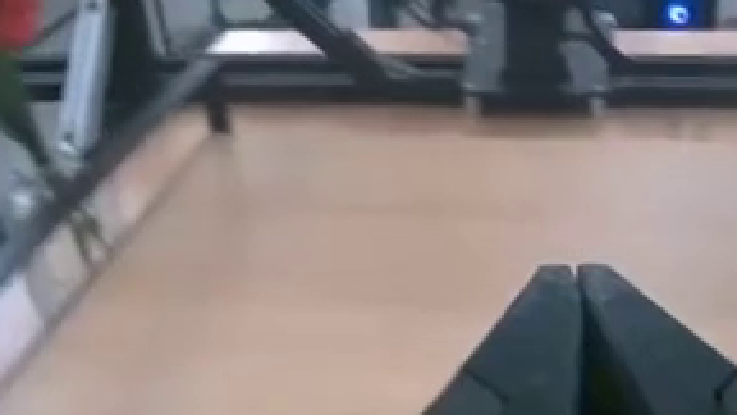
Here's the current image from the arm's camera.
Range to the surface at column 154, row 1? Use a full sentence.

Relative to the camera, the surface at column 154, row 1 sits at a depth of 75.3 cm.

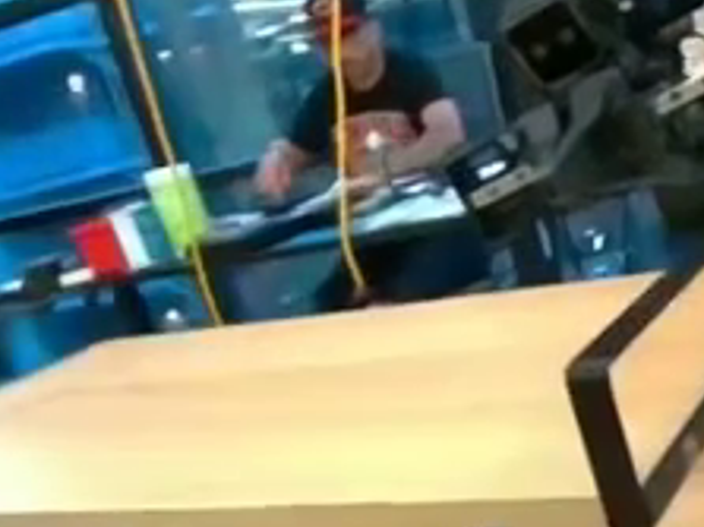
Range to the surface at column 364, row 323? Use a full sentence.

Relative to the camera, the surface at column 364, row 323 sits at a depth of 48.3 cm.

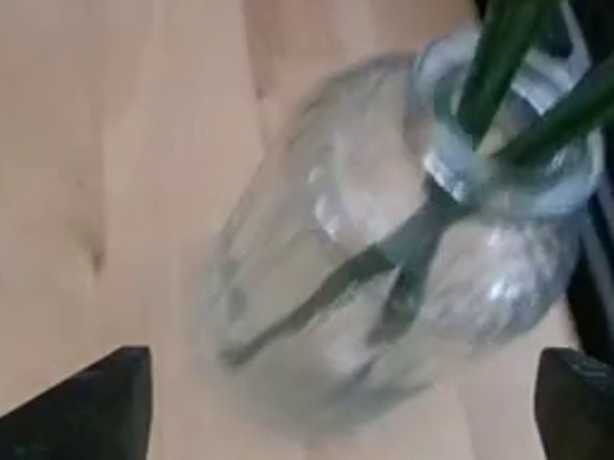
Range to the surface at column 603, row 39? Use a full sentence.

Relative to the camera, the surface at column 603, row 39 sits at a depth of 27.1 cm.

